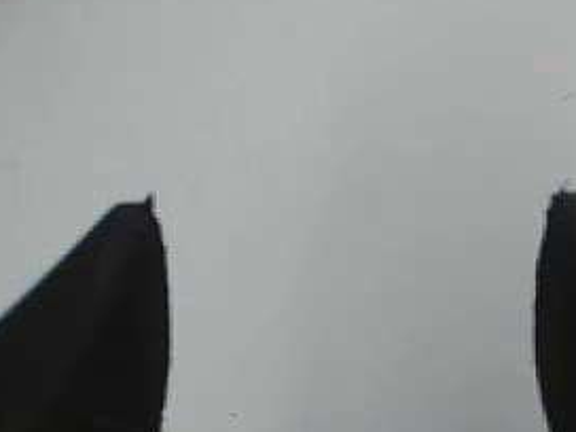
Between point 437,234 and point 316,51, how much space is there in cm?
8.5

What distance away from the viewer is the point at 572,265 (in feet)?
0.345

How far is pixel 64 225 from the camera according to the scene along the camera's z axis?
36.0cm

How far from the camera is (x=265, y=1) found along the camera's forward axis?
397 millimetres

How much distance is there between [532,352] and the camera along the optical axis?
1.106ft

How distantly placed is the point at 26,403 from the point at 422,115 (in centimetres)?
30.4

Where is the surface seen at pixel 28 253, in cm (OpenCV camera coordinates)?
(-8.5, 1.1, 35.6)

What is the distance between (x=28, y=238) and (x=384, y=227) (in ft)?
0.389

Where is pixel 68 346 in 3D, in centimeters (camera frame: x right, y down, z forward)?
(-1.8, 1.0, 9.0)

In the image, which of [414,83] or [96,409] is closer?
[96,409]

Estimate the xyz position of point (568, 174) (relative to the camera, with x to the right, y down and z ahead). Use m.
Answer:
(0.099, -0.014, 0.363)

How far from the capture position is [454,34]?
0.389 metres

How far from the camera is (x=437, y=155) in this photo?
0.367 metres

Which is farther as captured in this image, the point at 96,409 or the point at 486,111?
the point at 486,111

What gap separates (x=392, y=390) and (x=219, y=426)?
5.4cm

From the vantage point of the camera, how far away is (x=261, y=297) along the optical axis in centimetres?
34.7

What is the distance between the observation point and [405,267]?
350mm

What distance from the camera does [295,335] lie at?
34.1 centimetres

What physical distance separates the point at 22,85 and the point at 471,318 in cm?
18.0

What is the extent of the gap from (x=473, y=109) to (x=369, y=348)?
0.097 m
